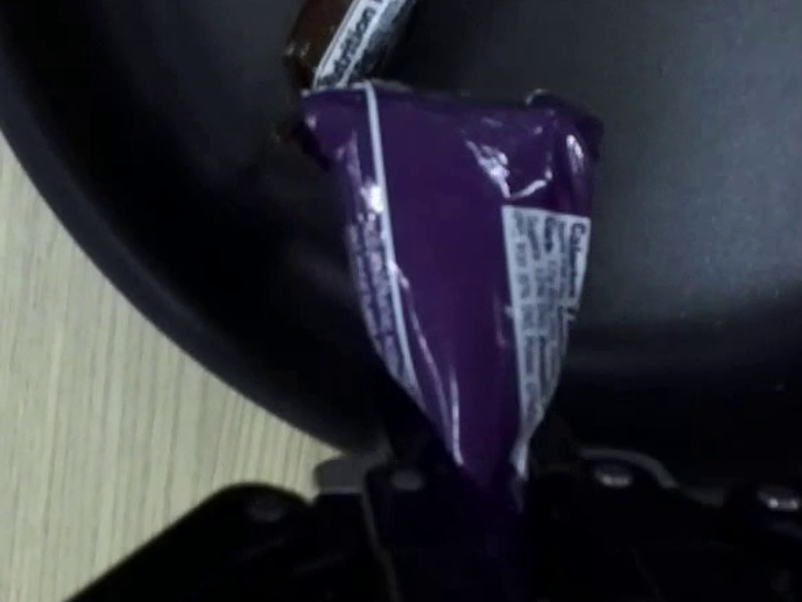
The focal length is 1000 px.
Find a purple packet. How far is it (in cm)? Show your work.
Position in the image: (461, 171)
Endpoints: (431, 421), (452, 95)
Apparent size = sqrt((452 - 431)**2 + (421 - 95)**2) = 327 px
Physical size ~ 4.8 cm
Depth = focal length * physical size / apparent size = 1000 * 4.8 / 327 = 14.7 cm
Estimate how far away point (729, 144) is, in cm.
22.2
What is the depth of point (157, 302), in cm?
19.5
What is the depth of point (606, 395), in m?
0.220
